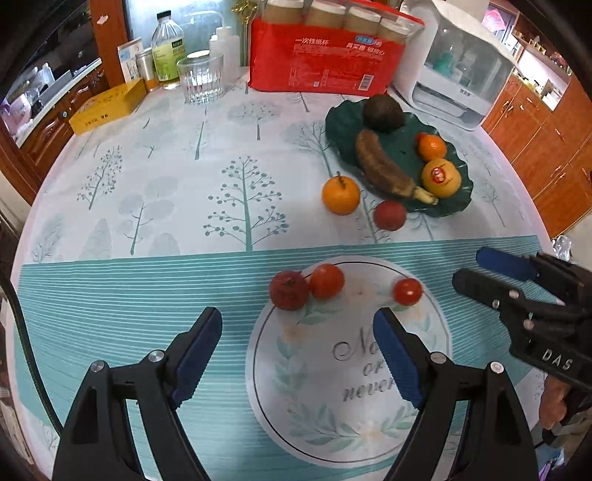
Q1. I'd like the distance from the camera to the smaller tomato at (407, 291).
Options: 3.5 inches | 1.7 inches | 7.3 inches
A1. 7.3 inches

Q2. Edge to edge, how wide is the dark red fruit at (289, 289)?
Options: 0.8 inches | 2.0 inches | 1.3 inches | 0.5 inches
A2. 1.3 inches

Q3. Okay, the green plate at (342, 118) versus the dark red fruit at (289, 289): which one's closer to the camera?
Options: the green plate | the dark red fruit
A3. the dark red fruit

